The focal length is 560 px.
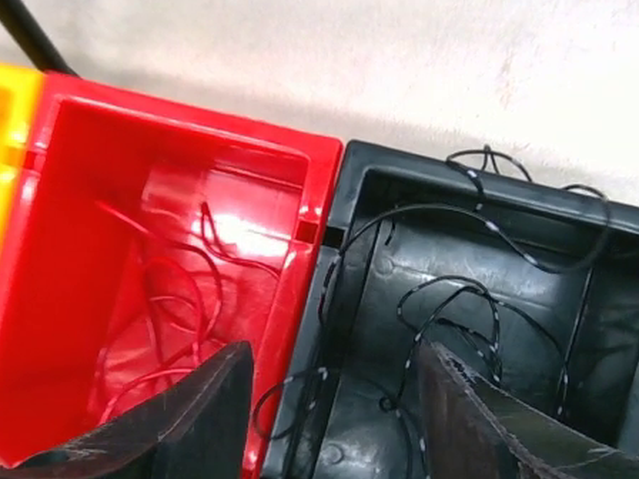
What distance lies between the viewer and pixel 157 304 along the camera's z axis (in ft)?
0.931

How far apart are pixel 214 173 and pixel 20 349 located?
119mm

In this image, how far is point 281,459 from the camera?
18.8cm

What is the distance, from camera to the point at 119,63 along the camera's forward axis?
30.6cm

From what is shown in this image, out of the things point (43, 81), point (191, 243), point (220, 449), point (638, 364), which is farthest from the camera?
point (191, 243)

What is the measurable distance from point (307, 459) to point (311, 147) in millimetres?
129

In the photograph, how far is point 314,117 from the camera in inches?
11.13

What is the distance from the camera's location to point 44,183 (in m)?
0.221

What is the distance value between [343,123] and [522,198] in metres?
0.119

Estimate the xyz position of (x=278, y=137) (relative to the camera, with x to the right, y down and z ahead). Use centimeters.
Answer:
(-1.4, -3.6, 20.3)

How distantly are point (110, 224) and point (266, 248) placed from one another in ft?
0.241

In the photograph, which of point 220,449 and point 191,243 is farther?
point 191,243

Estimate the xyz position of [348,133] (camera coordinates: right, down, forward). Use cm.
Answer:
(1.4, -5.1, 27.9)

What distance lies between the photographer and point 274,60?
29.0 cm

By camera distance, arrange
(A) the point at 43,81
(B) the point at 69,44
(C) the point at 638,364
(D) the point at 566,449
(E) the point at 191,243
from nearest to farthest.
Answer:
1. (D) the point at 566,449
2. (C) the point at 638,364
3. (A) the point at 43,81
4. (E) the point at 191,243
5. (B) the point at 69,44

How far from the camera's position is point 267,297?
274mm

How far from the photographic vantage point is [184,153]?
253 millimetres

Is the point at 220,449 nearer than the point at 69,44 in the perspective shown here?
Yes

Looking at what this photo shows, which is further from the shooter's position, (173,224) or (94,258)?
(173,224)

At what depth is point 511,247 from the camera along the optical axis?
0.830 ft

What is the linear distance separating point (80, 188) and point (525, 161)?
0.649ft

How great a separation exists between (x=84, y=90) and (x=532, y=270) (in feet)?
0.656

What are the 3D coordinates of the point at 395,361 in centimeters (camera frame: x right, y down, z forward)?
(3.6, 5.7, 25.8)
